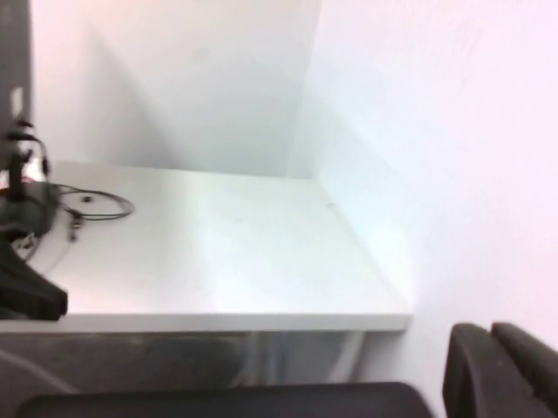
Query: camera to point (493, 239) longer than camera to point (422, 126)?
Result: No
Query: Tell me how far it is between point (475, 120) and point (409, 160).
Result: Roughly 5 inches
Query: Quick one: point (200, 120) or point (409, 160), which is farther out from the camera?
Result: Point (200, 120)
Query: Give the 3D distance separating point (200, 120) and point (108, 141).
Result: Roughly 7 inches
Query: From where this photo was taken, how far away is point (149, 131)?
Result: Roughly 42 inches
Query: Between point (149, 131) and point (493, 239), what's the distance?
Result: Roughly 28 inches
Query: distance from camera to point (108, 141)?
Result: Roughly 41 inches
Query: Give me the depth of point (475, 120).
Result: Roughly 24 inches
